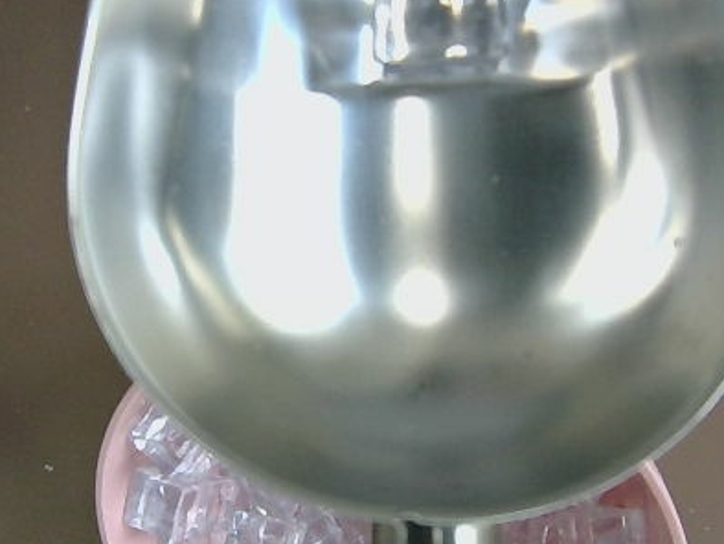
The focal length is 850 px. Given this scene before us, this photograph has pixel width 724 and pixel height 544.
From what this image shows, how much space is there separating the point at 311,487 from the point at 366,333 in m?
0.032

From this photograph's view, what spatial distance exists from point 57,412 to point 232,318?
11.78 inches

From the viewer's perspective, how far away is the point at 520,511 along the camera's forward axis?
0.112m

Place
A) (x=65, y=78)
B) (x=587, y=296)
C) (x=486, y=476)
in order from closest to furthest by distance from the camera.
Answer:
(x=486, y=476) → (x=587, y=296) → (x=65, y=78)

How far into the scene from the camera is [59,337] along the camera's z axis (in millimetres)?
387

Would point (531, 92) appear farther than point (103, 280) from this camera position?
Yes

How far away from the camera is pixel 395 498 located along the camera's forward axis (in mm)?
115

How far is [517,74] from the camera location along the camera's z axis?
0.510 feet

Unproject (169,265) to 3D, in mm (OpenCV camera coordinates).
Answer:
(-31, -1, 138)

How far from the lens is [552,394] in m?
0.140

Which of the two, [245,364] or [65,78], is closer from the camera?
[245,364]

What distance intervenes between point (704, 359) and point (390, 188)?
2.31 inches

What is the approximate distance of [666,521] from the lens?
0.241 meters

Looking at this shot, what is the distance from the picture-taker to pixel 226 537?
1.004 feet

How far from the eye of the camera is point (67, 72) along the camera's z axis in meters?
0.333

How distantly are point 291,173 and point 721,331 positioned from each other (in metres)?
0.076

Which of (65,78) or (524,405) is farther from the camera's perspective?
(65,78)

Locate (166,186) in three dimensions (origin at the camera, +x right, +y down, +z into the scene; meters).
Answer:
(-0.032, -0.014, 0.142)

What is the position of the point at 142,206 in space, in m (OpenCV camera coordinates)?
(-0.036, -0.011, 0.139)

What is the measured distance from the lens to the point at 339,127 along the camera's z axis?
150mm

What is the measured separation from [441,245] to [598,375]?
1.34 inches

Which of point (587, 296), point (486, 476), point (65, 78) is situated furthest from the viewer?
point (65, 78)

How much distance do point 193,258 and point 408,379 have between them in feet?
0.134
